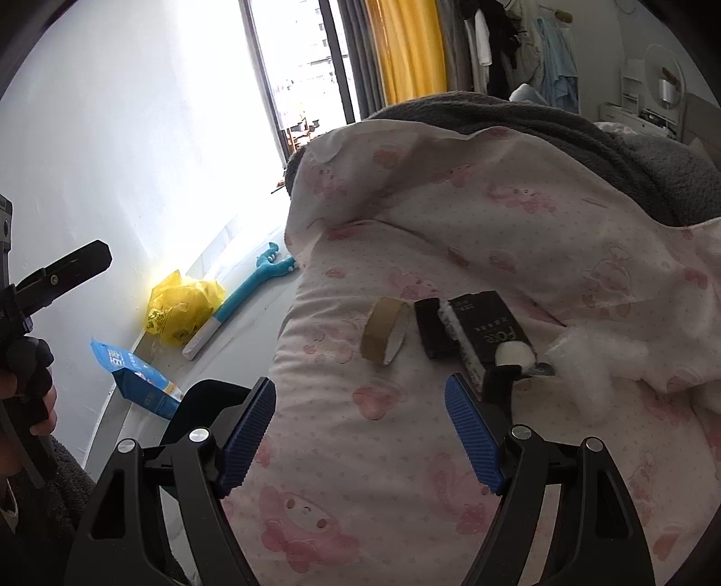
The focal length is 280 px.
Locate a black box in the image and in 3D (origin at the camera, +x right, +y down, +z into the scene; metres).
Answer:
[489, 336], at (0.092, 0.023, 0.181)

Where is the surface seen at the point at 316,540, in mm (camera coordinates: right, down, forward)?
(-25, 133, 113)

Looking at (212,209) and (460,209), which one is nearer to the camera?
(460,209)

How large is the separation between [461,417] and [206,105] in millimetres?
1776

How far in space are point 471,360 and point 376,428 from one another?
0.251 ft

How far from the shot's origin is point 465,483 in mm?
125

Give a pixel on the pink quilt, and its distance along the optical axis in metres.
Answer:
(406, 217), 0.305 metres

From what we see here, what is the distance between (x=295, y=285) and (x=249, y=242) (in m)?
0.548

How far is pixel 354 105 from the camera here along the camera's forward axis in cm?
175.9

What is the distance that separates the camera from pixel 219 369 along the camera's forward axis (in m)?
0.799

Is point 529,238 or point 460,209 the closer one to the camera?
point 529,238

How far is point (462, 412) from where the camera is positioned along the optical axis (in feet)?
0.314

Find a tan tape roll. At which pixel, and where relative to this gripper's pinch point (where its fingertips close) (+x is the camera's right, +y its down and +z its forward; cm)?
(385, 331), offset (1.5, -2.0, 3.9)

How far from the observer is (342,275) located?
293 millimetres

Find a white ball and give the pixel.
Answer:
(512, 354)

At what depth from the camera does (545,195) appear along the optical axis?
0.670ft

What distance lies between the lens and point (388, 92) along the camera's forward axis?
139.4cm

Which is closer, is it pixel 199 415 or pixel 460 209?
pixel 460 209

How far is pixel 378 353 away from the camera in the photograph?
174 mm

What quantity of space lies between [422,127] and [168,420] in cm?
97.6

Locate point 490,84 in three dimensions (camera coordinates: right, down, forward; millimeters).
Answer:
(761, -1284, 1096)
